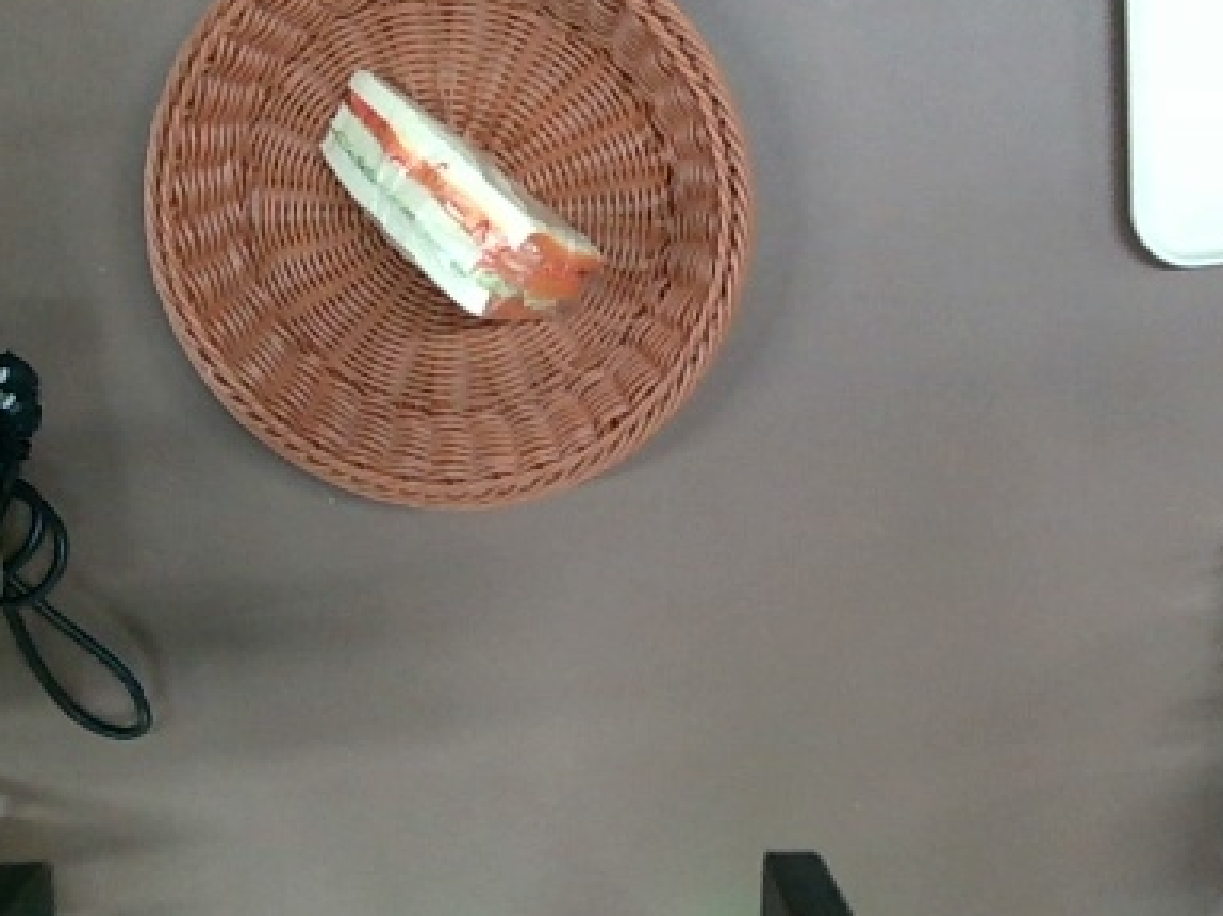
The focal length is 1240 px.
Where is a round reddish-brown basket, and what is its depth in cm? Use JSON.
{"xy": [525, 33], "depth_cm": 61.7}
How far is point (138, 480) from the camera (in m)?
0.69
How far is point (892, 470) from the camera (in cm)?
68.8
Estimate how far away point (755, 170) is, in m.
0.65
